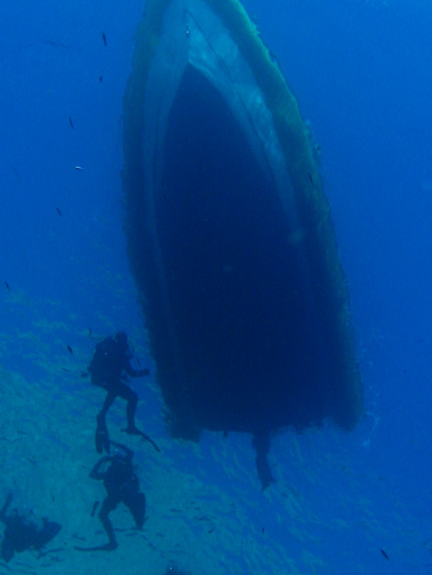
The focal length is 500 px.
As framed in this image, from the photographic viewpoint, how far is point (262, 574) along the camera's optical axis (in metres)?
11.6

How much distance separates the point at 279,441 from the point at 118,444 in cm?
329

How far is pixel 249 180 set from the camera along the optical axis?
5.80 metres

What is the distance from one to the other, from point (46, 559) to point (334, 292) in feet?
31.0

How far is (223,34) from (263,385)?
447cm

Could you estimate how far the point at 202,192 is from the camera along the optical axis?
591cm

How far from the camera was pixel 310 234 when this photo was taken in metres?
6.05

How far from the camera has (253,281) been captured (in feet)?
20.6

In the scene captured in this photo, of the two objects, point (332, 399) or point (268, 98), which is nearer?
point (268, 98)

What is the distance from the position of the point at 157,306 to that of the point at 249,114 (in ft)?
9.17

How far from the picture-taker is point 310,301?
6433 millimetres

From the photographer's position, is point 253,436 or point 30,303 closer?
point 253,436

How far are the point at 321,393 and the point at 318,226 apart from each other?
2488 mm

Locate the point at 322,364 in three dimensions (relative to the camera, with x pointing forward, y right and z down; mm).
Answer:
(6859, 1490, 1065)

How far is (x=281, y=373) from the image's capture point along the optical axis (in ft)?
22.5

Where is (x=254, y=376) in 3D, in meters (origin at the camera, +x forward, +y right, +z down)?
(6.88, 0.54, 1.24)

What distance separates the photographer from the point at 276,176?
5796 mm

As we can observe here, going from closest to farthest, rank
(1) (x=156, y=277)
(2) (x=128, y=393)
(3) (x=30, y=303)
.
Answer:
(1) (x=156, y=277) < (2) (x=128, y=393) < (3) (x=30, y=303)

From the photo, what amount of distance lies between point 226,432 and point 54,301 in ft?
14.6

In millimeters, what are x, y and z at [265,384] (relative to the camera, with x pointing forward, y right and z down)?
(6955, 703, 1367)

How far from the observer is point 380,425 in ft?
35.4

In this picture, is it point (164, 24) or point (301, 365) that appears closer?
point (164, 24)

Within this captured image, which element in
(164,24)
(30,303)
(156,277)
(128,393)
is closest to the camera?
(164,24)
